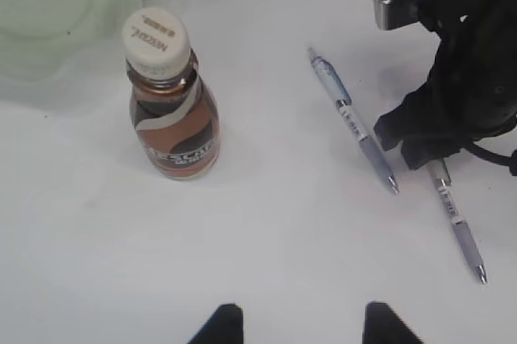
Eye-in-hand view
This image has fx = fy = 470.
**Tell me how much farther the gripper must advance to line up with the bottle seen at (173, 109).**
17.9 centimeters.

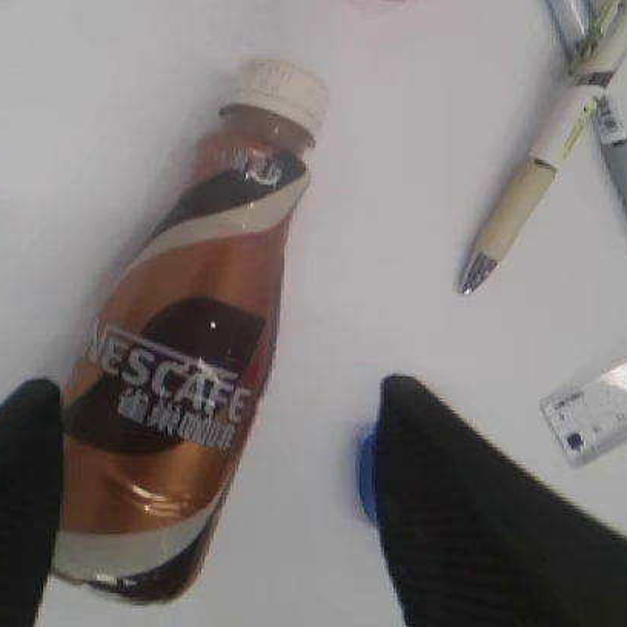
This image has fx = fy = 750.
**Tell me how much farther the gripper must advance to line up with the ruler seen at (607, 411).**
14.7 centimeters.

